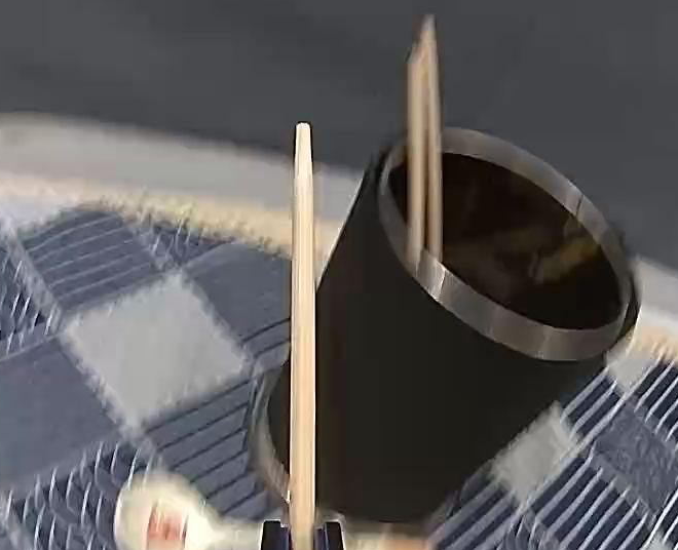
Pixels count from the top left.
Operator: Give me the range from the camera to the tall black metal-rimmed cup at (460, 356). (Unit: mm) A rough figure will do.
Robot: The distance between the lens and the tall black metal-rimmed cup at (460, 356) is 183 mm.
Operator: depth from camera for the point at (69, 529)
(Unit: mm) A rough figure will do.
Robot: The distance from the camera to the point at (69, 529) is 239 mm.
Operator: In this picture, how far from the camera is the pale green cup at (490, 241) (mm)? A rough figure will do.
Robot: I don't see the pale green cup anywhere in the frame.
